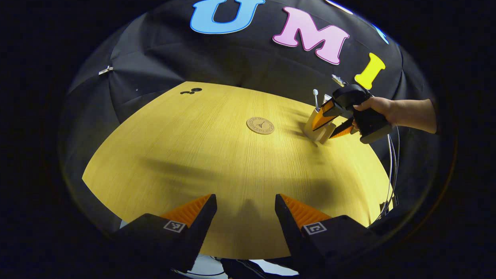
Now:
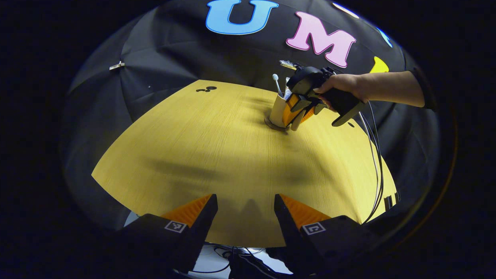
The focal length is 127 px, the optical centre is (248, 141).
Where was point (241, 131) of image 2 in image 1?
[219, 135]
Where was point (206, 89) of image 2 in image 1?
[191, 91]
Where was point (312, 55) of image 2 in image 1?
[301, 52]
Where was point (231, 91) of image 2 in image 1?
[217, 92]
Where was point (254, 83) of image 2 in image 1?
[241, 83]
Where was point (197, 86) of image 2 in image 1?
[183, 88]
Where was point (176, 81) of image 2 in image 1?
[162, 84]
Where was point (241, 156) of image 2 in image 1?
[214, 163]
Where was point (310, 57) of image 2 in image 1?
[299, 54]
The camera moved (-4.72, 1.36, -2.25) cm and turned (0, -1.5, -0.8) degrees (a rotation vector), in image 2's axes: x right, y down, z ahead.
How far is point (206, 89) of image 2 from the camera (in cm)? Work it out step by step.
In image 1: (191, 91)
Lens distortion: too large to triangulate
Estimated depth: about 53.2 cm
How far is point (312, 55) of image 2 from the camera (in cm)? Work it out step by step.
In image 1: (301, 52)
Lens distortion: too large to triangulate
Estimated depth: about 42.8 cm
